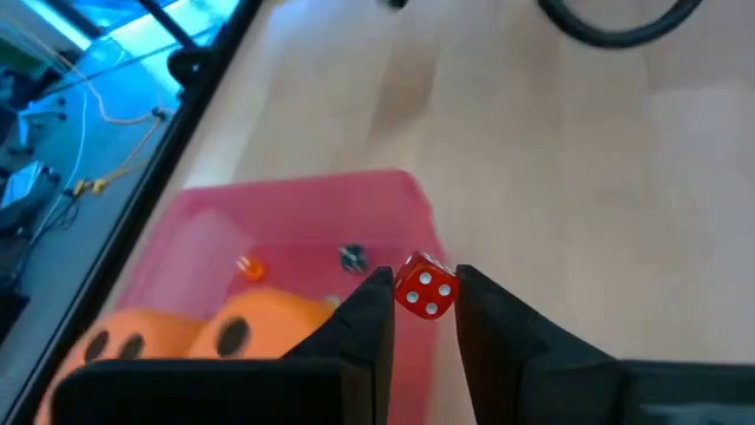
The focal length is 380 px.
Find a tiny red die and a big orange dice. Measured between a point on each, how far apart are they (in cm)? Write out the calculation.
Tiny red die: pixel (425, 291), depth ≈ 10.3 cm
Big orange dice: pixel (177, 345), depth ≈ 18.7 cm
Offset in the image plane ≈ 12.1 cm
Depth offset = 18.7 − 10.3 = 8.4 cm
Distance = √(offset in the image plane² + depth offset²) = √(12.1² + 8.4²) = 14.7 cm
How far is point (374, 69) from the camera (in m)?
0.36
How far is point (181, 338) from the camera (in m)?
0.19
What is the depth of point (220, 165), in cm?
38.6
